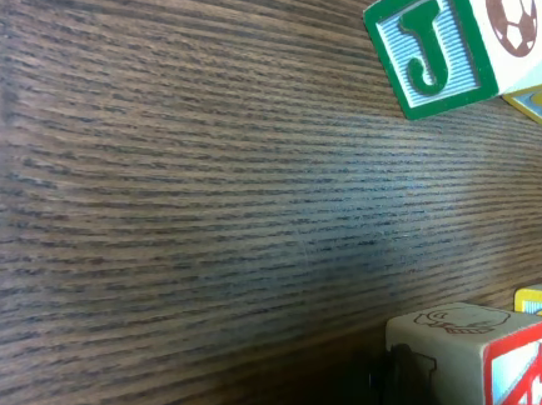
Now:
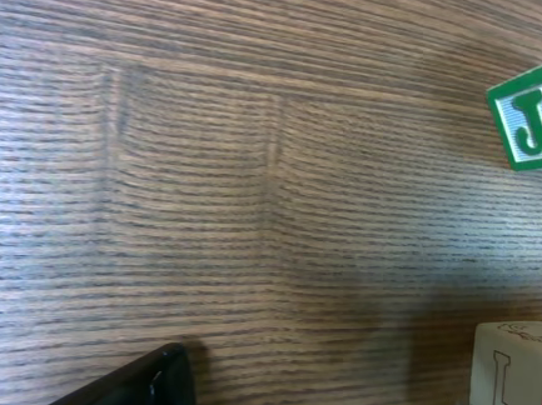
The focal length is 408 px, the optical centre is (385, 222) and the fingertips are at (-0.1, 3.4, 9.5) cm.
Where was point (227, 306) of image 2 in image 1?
out of view
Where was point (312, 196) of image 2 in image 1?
[97, 176]
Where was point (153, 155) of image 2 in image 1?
out of view
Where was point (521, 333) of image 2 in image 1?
[444, 324]
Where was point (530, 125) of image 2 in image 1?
[424, 54]
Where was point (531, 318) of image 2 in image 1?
[448, 300]
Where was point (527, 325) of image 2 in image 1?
[447, 311]
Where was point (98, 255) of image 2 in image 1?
out of view
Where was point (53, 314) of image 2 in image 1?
out of view
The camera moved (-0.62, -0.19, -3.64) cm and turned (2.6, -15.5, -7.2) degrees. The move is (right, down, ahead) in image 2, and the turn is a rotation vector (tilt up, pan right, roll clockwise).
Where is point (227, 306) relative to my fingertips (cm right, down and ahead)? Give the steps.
In image 1: out of view, so can't triangulate
Depth ≈ 10.3 cm
Right of the camera = (x - centre x) * depth / focal length = (227 - 385) * 10.3 / 408 = -4.0 cm
Down from the camera = (y - centre y) * depth / focal length = (306 - 222) * 10.3 / 408 = 2.1 cm
Offset = (right, down, depth) - fingertips = (-4.0, 2.1, 10.3) - (-0.1, 3.4, 9.5) = (-3.9, -1.3, 0.8) cm
If I closed now, would that point be between the fingertips? maybe
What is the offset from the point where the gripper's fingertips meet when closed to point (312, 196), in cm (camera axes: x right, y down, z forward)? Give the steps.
In image 1: (97, 176)
Lens distortion: small
Without the rotation = (97, 176) rotated by (-2.6, 15.5, 7.2) degrees = (245, 175)
Shift in x = 245 - 312 = -67 px
Pixels from centre = 245 - 385 = -140 px
Depth = (focal length * move right - pixels from centre * move ahead) / shift = (408 * (-0.62) - (-140) * (-3.64)) / (-67) = (-252.96 - 509.6) / (-67) = -762.56 / (-67) = 11.4 cm
Right of the camera = (x - centre x) * depth / focal length = (312 - 385) * 11.4 / 408 = -2.0 cm
Down from the camera = (y - centre y) * depth / focal length = (196 - 222) * 11.4 / 408 = -0.7 cm
Offset = (right, down, depth) - fingertips = (-2.0, -0.7, 11.4) - (-0.1, 3.4, 9.5) = (-1.9, -4.1, 1.9) cm
If I closed now, would that point be between the fingertips? no
